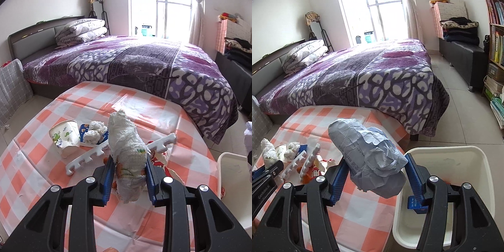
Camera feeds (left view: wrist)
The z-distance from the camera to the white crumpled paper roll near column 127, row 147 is 97 mm.
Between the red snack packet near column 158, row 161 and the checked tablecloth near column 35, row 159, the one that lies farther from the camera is the checked tablecloth.
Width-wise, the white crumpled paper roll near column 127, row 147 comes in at 29 mm.
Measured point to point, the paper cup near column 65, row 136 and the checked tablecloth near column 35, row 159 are 128 mm apart.
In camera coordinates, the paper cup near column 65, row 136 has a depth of 249 mm.
